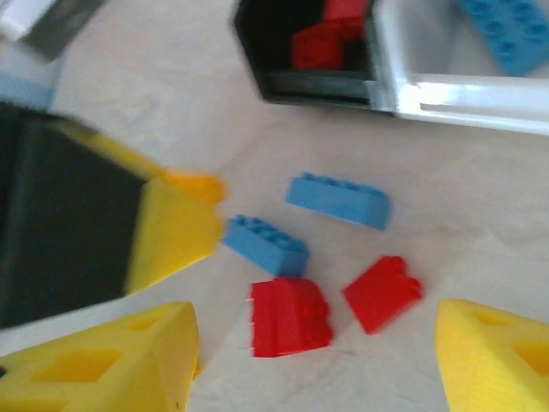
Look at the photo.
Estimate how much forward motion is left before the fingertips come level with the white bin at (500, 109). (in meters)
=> 0.130 m.
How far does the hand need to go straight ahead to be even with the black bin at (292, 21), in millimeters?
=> 274 mm.
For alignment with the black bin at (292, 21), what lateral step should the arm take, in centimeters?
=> Left: 1.5 cm.
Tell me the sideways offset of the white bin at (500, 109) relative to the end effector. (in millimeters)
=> Right: 95 mm.
